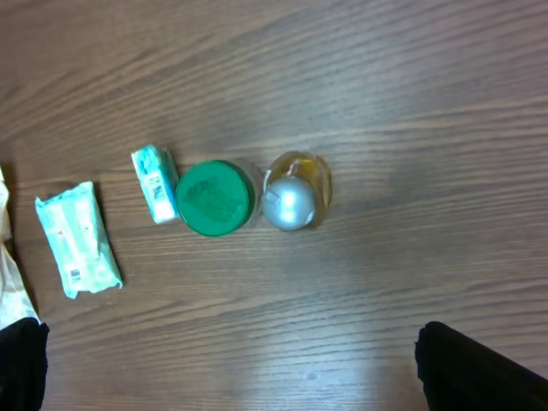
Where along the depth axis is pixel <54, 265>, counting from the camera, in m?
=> Estimated at 0.445 m.
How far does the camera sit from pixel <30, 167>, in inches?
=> 17.1 in.
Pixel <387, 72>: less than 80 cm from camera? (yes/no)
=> yes
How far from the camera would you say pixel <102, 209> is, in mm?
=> Looks like 424 mm.
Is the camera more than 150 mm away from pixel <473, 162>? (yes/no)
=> yes
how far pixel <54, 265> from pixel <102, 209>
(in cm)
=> Somewhere around 10.5 cm.
